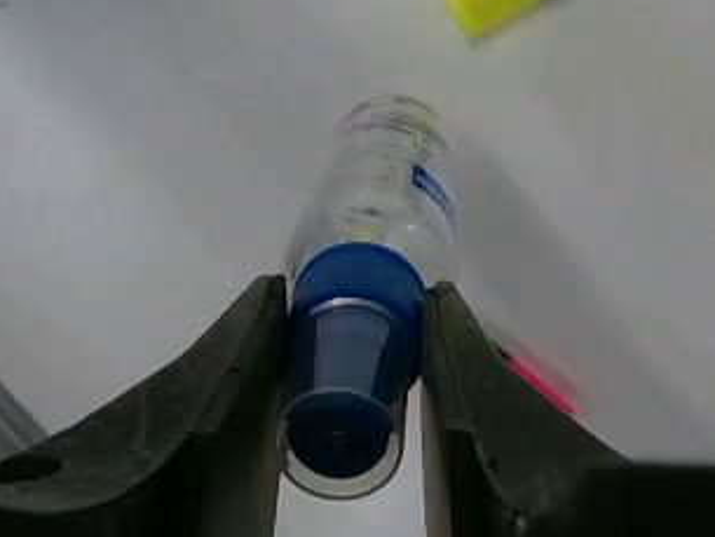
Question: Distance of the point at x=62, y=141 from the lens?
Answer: Close to 35.6 cm.

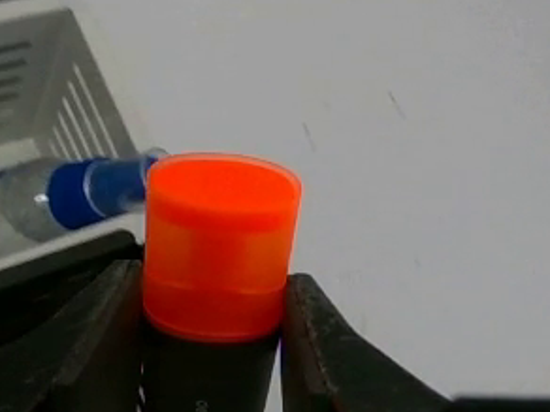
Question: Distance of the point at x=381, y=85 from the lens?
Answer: Close to 42.9 cm.

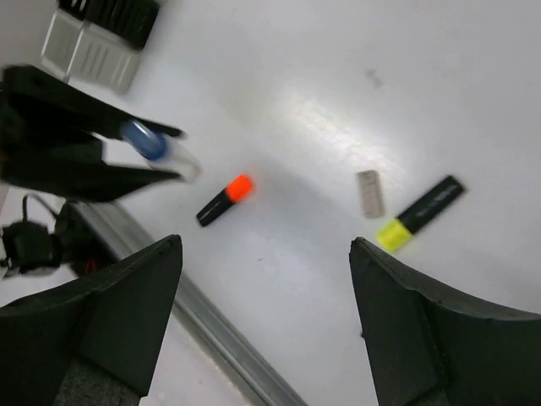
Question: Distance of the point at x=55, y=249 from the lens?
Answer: Close to 55.0 cm.

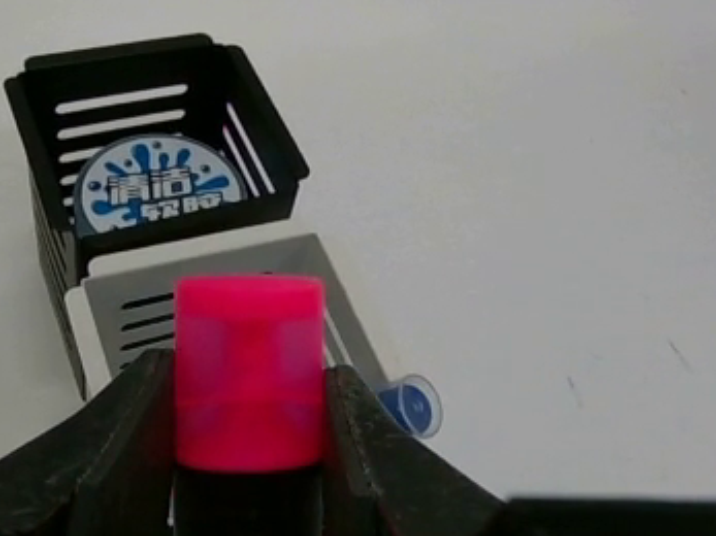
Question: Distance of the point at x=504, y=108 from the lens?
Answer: Close to 48.4 cm.

